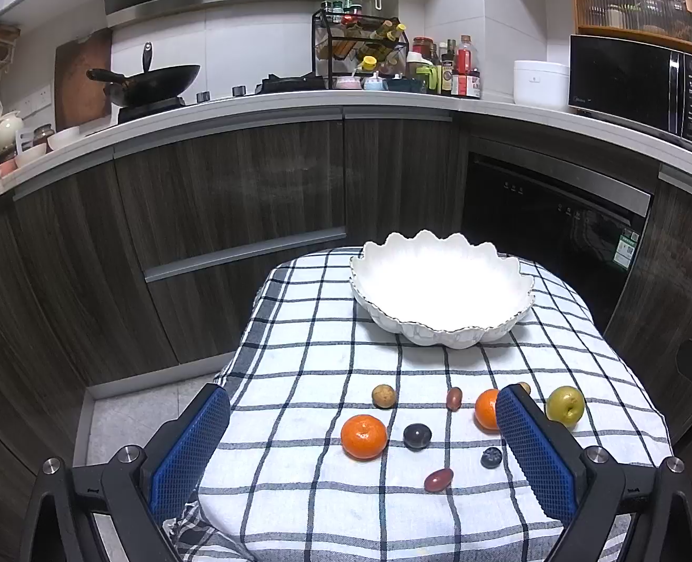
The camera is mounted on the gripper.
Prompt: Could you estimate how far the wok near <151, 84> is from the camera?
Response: ~65.8 cm.

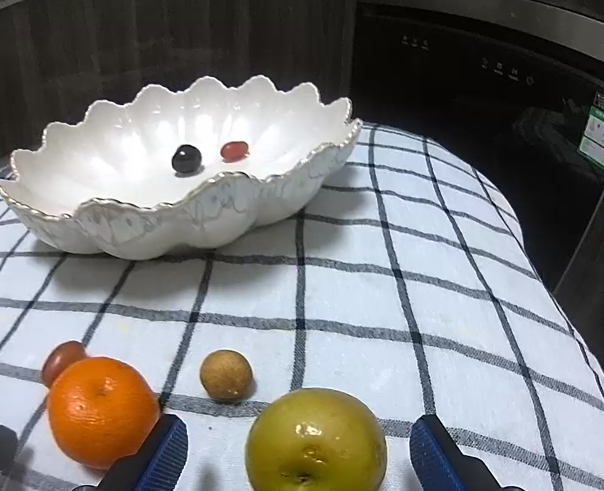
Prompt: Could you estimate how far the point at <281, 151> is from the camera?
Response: ~35.2 cm.

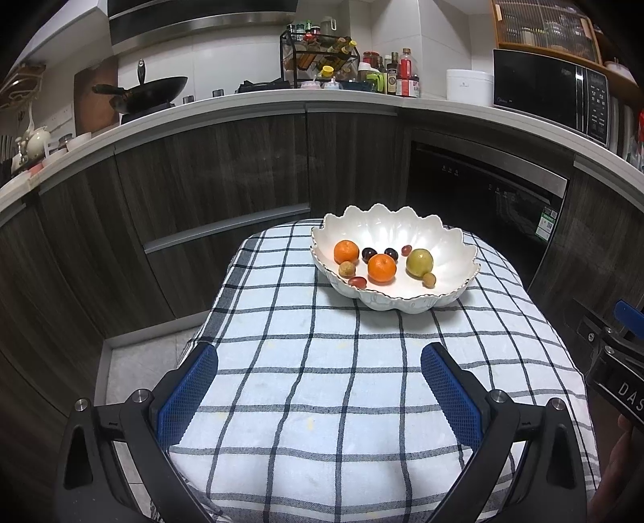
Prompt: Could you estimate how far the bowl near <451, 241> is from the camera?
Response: ~42.1 cm.

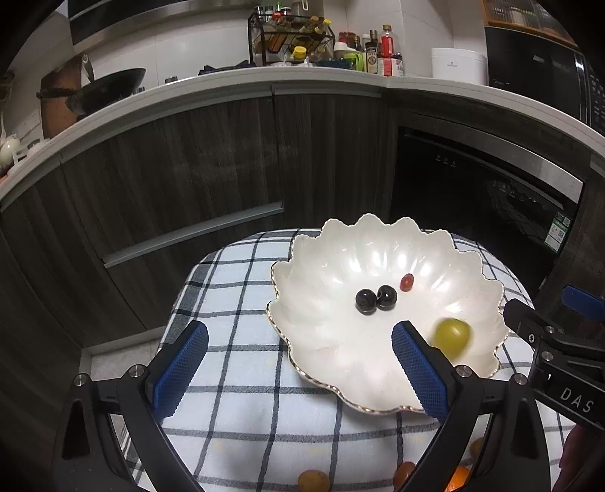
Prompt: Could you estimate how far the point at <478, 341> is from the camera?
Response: ~19.6 cm.

